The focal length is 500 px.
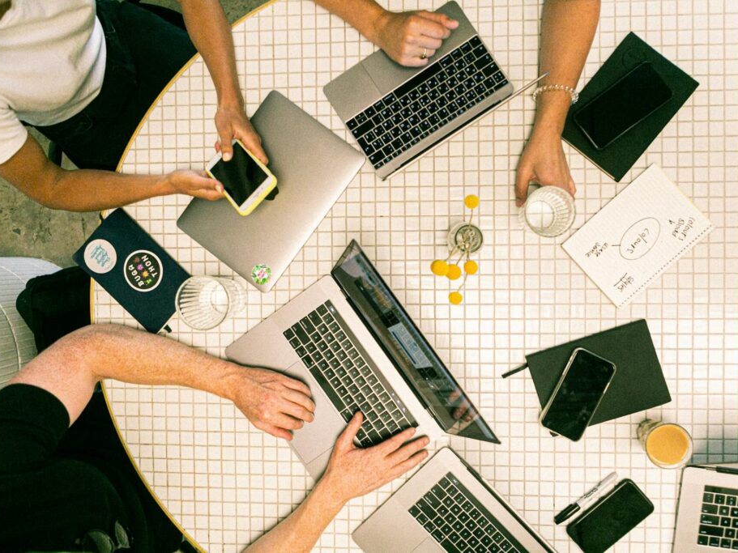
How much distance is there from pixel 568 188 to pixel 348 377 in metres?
0.63

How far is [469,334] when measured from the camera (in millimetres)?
1123

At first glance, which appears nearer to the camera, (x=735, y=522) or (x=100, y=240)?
(x=735, y=522)

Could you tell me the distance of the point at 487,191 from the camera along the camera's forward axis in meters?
1.12

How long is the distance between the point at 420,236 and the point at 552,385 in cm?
44

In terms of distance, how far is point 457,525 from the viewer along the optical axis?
1075 mm

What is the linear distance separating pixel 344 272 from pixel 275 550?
627 millimetres

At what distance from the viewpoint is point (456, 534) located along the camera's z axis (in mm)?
1077

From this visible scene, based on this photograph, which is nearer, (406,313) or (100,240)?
(406,313)

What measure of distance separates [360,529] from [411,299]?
53 cm

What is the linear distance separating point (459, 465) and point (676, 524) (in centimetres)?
47

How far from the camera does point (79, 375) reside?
115 centimetres

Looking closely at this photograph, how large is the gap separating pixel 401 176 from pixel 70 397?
2.93 feet

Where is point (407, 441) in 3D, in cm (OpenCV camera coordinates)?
(8, 36, 111)

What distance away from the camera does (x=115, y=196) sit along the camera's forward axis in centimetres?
118

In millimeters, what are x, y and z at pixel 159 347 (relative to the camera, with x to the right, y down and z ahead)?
(-475, 162, 1156)

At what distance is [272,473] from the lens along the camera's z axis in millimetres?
1172

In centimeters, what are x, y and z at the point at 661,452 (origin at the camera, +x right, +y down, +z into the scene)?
(59, 35, 99)

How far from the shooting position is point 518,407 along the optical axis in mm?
1108

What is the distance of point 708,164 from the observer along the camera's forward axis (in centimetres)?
106
